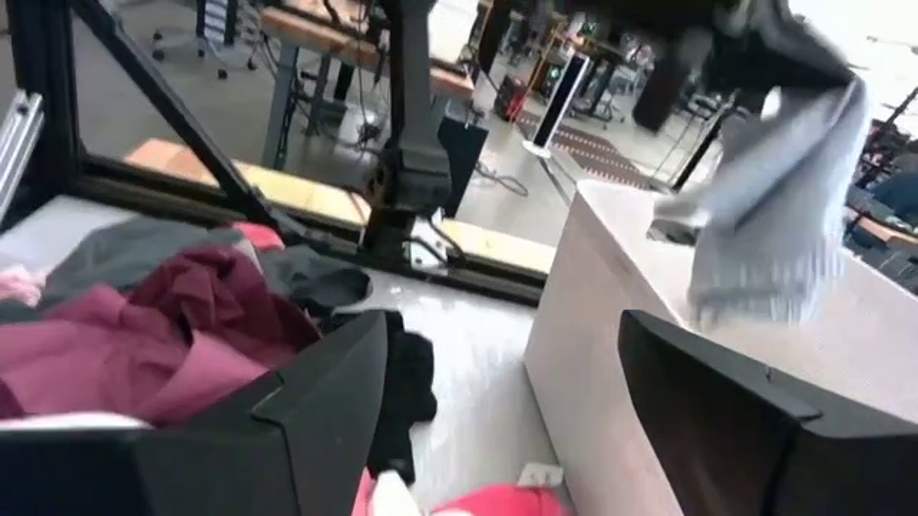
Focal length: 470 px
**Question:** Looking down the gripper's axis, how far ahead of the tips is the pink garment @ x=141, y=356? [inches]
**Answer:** 5.4 in.

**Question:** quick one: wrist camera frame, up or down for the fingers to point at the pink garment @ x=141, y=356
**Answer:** Down.

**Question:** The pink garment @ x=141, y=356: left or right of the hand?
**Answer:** Left.

